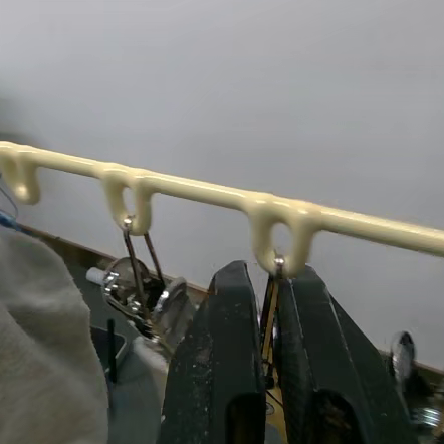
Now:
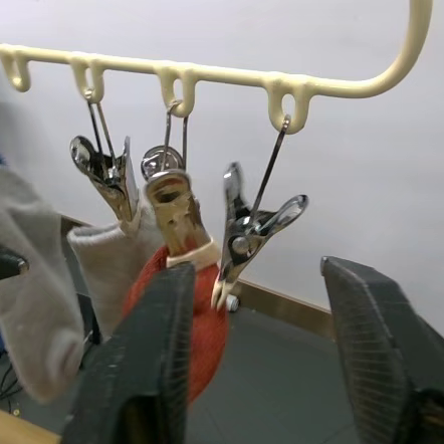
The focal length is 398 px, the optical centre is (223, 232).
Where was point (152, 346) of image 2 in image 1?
on the gripper
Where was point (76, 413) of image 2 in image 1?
on the gripper
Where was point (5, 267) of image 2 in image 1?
moved
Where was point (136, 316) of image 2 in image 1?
on the gripper
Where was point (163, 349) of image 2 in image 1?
on the gripper
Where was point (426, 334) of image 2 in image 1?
on the gripper
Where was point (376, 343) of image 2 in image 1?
on the gripper
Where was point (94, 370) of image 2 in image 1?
on the gripper
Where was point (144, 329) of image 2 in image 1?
on the gripper
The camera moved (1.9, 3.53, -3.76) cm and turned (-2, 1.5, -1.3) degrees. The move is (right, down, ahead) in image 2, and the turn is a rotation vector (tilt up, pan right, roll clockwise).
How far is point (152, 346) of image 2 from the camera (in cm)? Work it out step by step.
In image 1: it moves with the camera, so can't triangulate
Depth by eye ~ 6.6 cm
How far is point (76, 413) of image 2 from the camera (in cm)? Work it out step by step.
In image 1: it moves with the camera, so can't triangulate
Depth by eye ~ 6.0 cm
